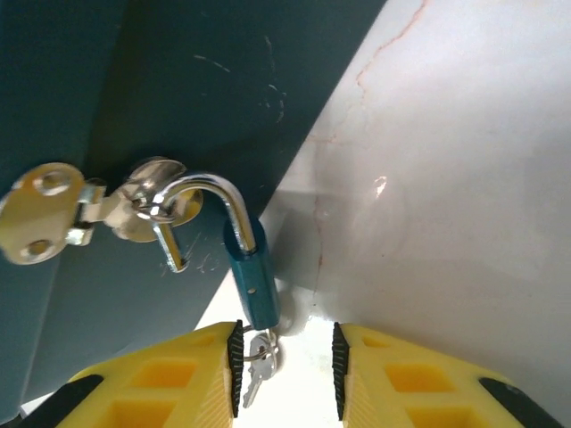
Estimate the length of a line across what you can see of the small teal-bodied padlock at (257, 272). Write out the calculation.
Real size: about 1.1 cm
Edges: (234, 278), (271, 269)
Apparent size = sqrt((271 - 234)^2 + (278 - 269)^2) = 38 px
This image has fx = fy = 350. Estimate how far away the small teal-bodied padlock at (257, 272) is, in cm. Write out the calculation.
Depth = focal length * real size / apparent size = 350 * 1.1 / 38 = 10.1 cm
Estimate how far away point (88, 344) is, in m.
0.101
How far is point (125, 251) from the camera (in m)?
0.085
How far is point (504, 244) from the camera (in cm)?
7.2
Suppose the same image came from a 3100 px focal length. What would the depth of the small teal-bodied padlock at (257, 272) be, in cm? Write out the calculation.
Depth = focal length * real size / apparent size = 3100 * 1.1 / 38 = 89.7 cm
